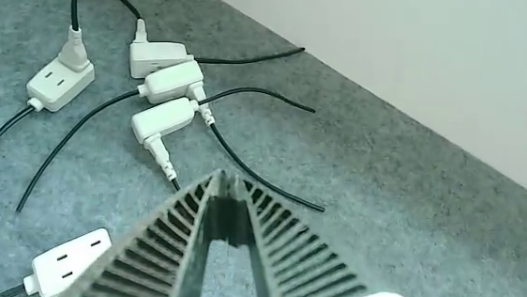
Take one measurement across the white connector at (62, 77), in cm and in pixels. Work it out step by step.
True size ≈ 6.1 cm
Endpoints: (38, 110), (84, 50)
Size in the image = √((84 − 38)² + (110 − 50)²) = 76 px
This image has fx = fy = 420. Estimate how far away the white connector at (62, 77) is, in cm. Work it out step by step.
Distance from the camera = focal length × true size ÷ size in the image = 420 × 6.1 ÷ 76 = 33.7 cm
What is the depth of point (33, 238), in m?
0.303
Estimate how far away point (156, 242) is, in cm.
9.4
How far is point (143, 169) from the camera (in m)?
0.350
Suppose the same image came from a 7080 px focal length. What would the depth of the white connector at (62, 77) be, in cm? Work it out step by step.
Distance from the camera = focal length × true size ÷ size in the image = 7080 × 6.1 ÷ 76 = 568.3 cm
